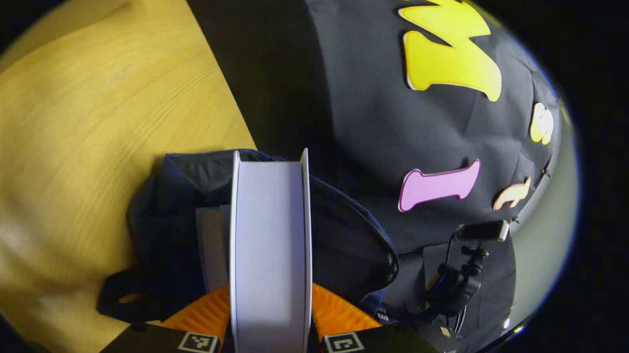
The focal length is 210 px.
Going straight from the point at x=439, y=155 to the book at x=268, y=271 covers 51.5 centimetres.
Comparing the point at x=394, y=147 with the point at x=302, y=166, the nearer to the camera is the point at x=302, y=166.
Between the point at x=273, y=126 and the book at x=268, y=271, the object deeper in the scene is the point at x=273, y=126.
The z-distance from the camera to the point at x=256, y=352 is 6.7 centimetres.
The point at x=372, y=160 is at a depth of 44.9 centimetres.
